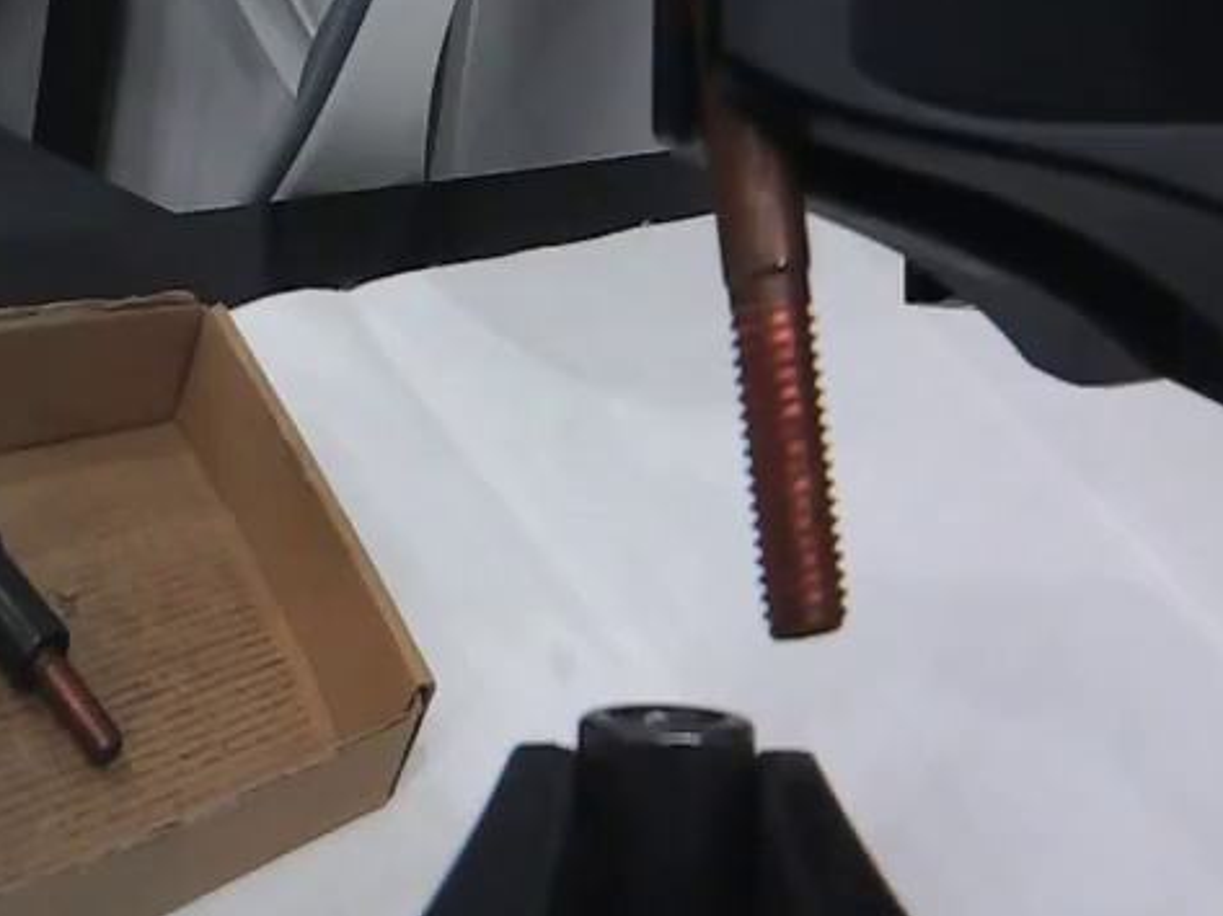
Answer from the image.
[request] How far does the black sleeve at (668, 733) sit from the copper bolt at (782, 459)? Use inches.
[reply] ~1.3 in
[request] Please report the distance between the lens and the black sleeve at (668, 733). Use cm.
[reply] It's roughly 10.4 cm from the lens.
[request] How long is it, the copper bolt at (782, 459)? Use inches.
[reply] around 2.0 in
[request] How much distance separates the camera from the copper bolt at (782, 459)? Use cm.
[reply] 12.4 cm, roughly.
